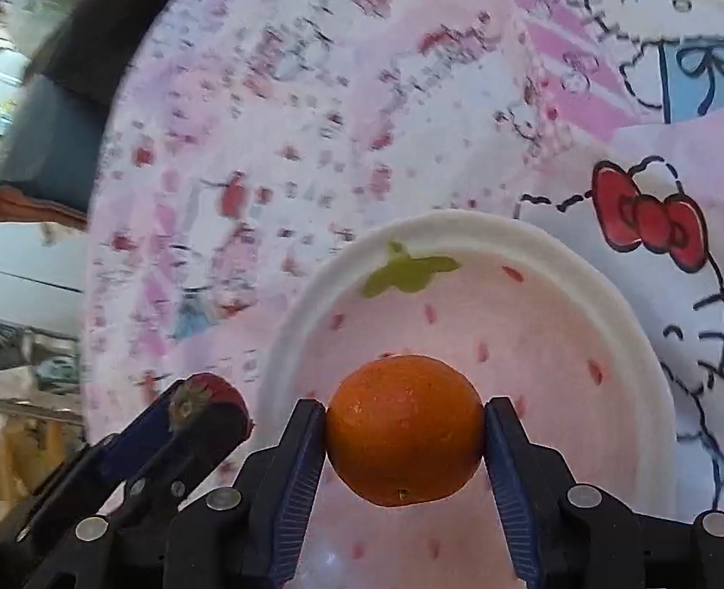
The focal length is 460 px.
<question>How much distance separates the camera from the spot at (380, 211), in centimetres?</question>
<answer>21.9 cm</answer>
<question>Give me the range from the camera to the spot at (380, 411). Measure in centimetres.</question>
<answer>10.9 cm</answer>
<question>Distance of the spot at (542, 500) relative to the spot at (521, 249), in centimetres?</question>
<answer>10.5 cm</answer>
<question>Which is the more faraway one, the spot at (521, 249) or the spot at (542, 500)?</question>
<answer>the spot at (521, 249)</answer>
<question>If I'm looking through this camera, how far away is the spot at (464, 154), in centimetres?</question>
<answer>19.1 cm</answer>
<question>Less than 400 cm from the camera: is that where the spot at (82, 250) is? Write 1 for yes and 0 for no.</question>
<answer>1</answer>
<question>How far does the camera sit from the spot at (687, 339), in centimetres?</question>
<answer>12.1 cm</answer>
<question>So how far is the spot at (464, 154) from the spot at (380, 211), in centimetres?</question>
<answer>5.0 cm</answer>
